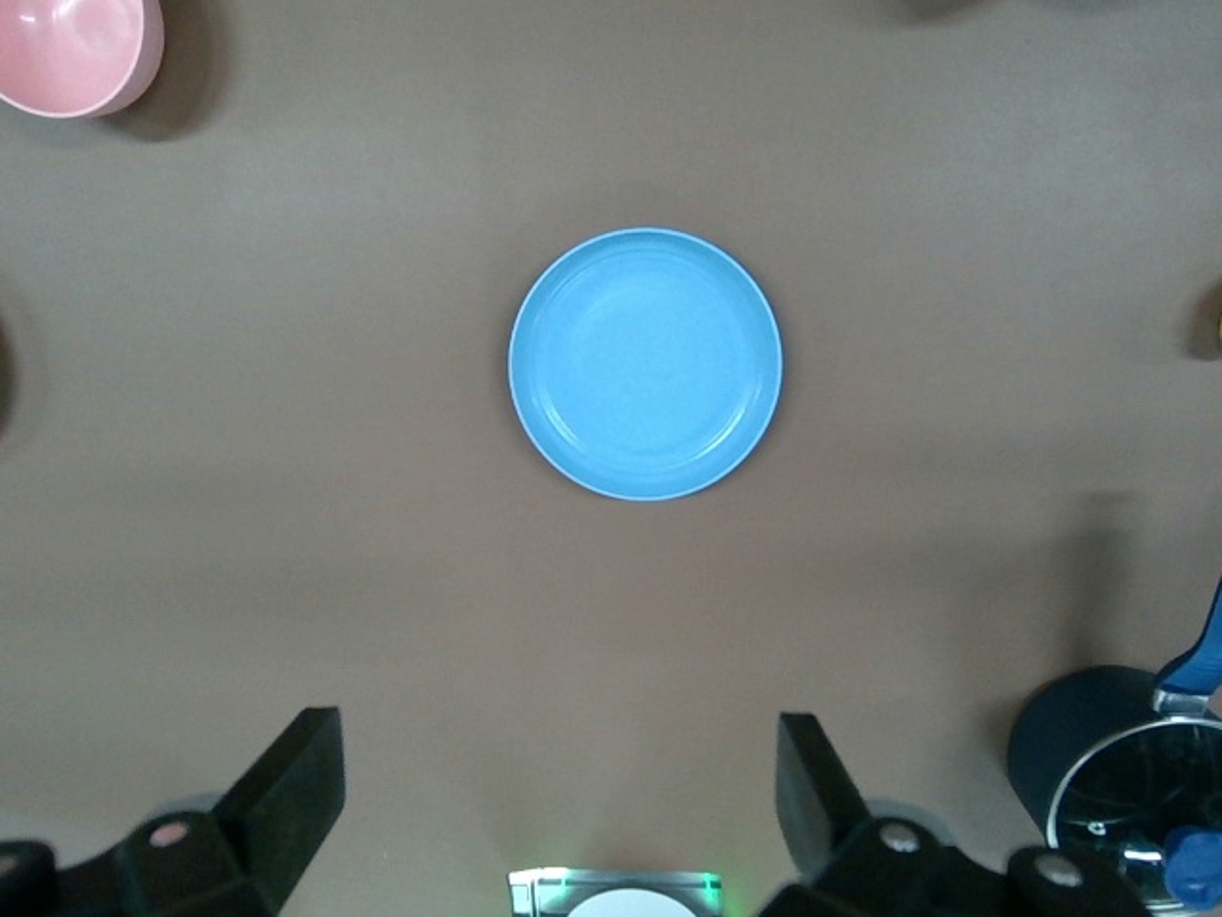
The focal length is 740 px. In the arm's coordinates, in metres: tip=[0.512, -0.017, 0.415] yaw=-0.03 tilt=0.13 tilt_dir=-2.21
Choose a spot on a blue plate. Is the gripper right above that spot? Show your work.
Blue plate: at (646, 339)
Where the gripper would land: (635, 421)
Gap right in the picture ≈ 0.008 m
Gap up in the picture ≈ 0.062 m
Picture right, in the arm's axes = (cos(yaw), sin(yaw)) = (cos(-0.03), sin(-0.03)) = (1.000, -0.030)
Picture up, in the arm's axes = (-sin(yaw), cos(yaw)) = (0.030, 1.000)
Move = gap right × picture right + gap up × picture up = 0.008 × (1.000, -0.030) + 0.062 × (0.030, 1.000) = (0.010, 0.062) m
Target = tip + move = (0.512, -0.017) + (0.010, 0.062) = (0.522, 0.045) m
Distance to move = √(0.010² + 0.062²) = 0.063 m
Lined up (within 0.02 m)? 0.063 ≥ 0.02, so no
